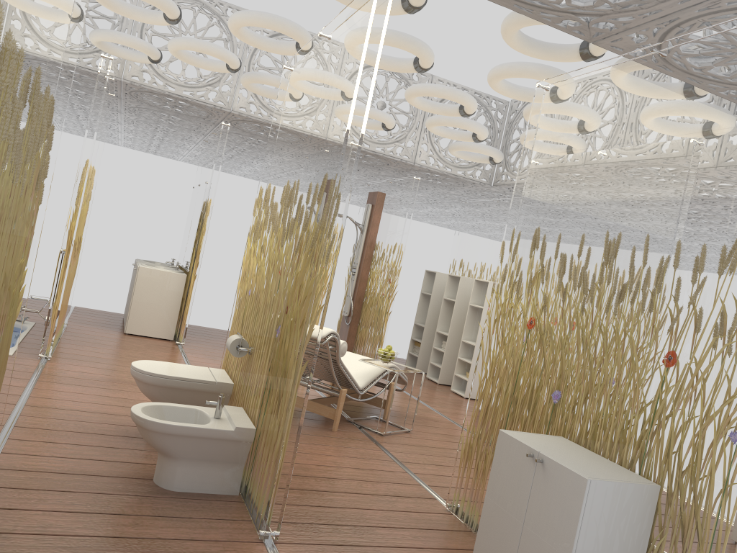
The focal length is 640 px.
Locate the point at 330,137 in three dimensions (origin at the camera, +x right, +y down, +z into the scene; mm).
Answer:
(-183, -673, 3084)

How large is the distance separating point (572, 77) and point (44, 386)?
408 centimetres

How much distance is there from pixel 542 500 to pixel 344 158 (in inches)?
68.6

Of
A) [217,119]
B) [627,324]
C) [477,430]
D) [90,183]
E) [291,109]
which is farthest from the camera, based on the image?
[217,119]

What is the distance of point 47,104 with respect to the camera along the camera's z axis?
2.26m

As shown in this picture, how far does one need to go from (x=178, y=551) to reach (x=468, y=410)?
183 cm

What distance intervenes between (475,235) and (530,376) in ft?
19.1

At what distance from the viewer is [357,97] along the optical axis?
3050 mm

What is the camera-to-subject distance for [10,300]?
7.74 feet

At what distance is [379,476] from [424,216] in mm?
11229

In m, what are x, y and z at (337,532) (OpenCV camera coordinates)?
(-0.15, 1.27, 3.17)

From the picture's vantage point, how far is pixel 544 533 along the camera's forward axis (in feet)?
8.16

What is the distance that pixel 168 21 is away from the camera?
210 inches

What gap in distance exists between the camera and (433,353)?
8.80m

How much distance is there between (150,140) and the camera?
38.6 feet

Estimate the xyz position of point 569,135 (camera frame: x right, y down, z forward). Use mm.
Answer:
(1075, -752, 3410)

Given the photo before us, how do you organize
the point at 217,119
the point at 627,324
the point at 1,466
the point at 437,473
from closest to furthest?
the point at 627,324, the point at 1,466, the point at 437,473, the point at 217,119

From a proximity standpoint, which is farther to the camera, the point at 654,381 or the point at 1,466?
the point at 1,466

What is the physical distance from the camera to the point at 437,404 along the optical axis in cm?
709

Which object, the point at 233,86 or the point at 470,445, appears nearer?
the point at 470,445

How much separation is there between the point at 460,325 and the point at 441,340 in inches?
17.6

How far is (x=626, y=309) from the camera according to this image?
281cm

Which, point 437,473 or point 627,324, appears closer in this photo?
point 627,324
